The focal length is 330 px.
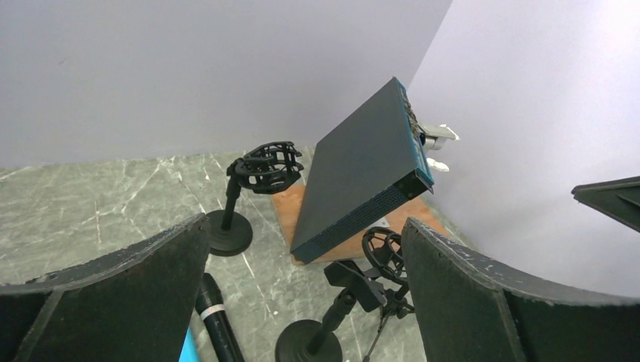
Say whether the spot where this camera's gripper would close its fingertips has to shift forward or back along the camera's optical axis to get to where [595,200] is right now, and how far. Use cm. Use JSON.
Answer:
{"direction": "forward", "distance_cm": 21.1}

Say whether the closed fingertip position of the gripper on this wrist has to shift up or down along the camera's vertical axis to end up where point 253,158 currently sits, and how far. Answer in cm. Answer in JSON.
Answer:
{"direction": "up", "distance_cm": 5.3}

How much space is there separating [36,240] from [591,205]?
787 millimetres

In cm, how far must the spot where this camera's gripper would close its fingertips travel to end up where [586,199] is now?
37.8

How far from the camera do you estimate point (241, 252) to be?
2.056 feet

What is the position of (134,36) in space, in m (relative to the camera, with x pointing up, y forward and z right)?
(0.261, 0.575, -0.329)

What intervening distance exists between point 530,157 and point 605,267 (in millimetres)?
271

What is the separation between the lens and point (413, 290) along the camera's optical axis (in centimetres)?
12.9

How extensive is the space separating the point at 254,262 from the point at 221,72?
40.7 cm

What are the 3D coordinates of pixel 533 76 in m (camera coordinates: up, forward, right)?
(0.245, 0.742, 0.493)

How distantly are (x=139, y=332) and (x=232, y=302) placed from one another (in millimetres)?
497

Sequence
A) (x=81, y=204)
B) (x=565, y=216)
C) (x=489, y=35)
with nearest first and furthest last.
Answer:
(x=81, y=204) → (x=565, y=216) → (x=489, y=35)

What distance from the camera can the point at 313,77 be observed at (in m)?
0.829

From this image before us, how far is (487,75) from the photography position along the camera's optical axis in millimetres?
827

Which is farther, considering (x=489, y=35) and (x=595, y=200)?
(x=489, y=35)

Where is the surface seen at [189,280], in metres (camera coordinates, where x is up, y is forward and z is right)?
(-0.037, 0.122, -0.049)

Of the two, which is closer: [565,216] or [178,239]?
[178,239]

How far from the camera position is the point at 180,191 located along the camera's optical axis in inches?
27.42

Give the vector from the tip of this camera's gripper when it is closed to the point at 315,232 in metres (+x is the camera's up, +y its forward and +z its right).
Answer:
(-0.071, 0.436, 0.000)

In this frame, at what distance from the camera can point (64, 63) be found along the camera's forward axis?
55.0 centimetres

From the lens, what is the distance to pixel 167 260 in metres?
0.104

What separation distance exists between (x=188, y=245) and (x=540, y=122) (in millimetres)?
848

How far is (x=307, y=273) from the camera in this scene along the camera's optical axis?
0.637 meters

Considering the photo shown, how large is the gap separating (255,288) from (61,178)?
0.438m

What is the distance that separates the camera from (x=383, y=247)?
0.442m

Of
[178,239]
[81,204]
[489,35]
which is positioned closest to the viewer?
[178,239]

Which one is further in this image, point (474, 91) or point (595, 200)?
point (474, 91)
